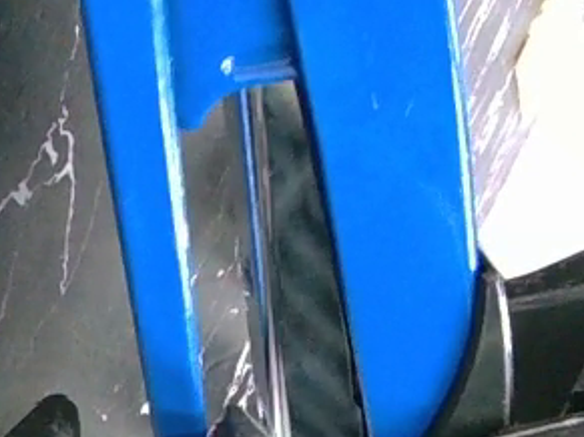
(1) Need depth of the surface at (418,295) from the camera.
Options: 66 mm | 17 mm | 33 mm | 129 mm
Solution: 129 mm
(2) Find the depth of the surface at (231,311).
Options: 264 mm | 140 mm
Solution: 264 mm
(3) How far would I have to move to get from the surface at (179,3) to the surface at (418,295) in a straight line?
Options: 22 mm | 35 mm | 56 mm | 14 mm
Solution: 56 mm
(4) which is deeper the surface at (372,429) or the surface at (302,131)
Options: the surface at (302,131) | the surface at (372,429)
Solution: the surface at (372,429)
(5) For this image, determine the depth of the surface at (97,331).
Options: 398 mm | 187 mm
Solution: 187 mm
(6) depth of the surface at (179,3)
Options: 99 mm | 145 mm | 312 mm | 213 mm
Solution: 99 mm
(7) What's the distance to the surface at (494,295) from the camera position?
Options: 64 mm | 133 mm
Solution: 133 mm
